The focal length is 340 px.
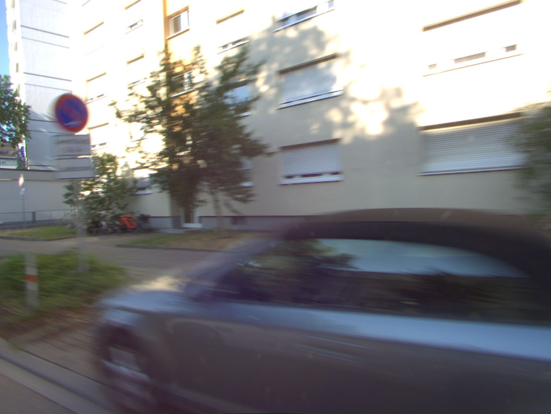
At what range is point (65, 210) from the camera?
97.7ft

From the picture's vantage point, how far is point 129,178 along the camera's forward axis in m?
18.3

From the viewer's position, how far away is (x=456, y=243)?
1529 mm

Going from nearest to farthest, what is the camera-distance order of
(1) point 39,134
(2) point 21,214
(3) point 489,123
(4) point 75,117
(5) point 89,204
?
(4) point 75,117
(3) point 489,123
(5) point 89,204
(2) point 21,214
(1) point 39,134

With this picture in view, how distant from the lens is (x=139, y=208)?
17.9 meters

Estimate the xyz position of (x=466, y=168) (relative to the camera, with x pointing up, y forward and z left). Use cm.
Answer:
(104, 975, -535)

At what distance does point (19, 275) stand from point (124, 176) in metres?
14.0

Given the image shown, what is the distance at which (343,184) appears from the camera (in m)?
11.5

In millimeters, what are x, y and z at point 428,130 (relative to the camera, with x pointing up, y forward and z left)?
(2179, 10270, -4520)

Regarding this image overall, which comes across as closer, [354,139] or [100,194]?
[354,139]

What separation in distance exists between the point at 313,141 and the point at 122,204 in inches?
475

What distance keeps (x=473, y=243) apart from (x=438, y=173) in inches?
364

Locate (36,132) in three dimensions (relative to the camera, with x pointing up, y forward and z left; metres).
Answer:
(9.13, 42.07, 30.48)

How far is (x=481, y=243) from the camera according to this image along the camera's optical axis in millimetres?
1505

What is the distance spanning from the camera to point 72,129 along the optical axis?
5.05 meters

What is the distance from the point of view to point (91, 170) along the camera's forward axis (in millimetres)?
5135

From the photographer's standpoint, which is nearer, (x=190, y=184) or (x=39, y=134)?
(x=190, y=184)

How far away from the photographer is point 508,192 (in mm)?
9113

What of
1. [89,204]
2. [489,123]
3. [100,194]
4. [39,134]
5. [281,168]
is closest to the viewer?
[489,123]

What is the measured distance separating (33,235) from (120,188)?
4.39 m

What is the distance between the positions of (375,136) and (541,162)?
14.0 ft

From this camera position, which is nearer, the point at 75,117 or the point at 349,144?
the point at 75,117

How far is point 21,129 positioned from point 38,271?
134 ft
